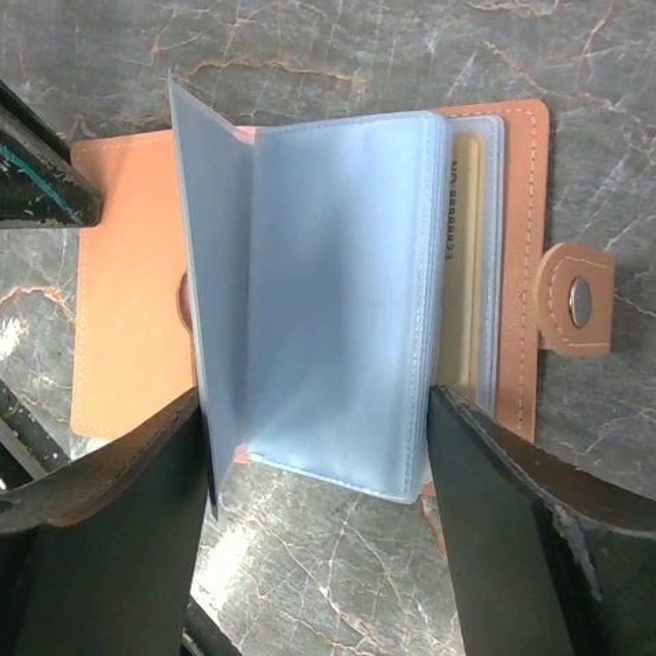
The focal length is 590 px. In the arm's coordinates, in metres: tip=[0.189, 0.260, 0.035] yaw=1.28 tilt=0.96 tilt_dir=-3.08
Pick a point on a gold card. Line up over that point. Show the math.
Gold card: pixel (458, 349)
Going straight down, the gripper lands at: (320, 398)
Offset right in the picture: about 0.032 m
Offset up in the picture: about 0.013 m
Picture right, in the arm's axes = (cos(yaw), sin(yaw)) = (cos(1.28), sin(1.28)) = (0.287, 0.958)
Picture up, in the arm's axes = (-sin(yaw), cos(yaw)) = (-0.958, 0.287)
Move = offset right * picture right + offset up * picture up = 0.032 * (0.287, 0.958) + 0.013 * (-0.958, 0.287) = (-0.003, 0.034) m
Goal = tip + move = (0.189, 0.260) + (-0.003, 0.034) = (0.186, 0.294) m
Distance to move = sqrt((-0.003)^2 + 0.034^2) = 0.034 m
Lined up before the move (within 0.02 m)? 0.034 >= 0.02, so no
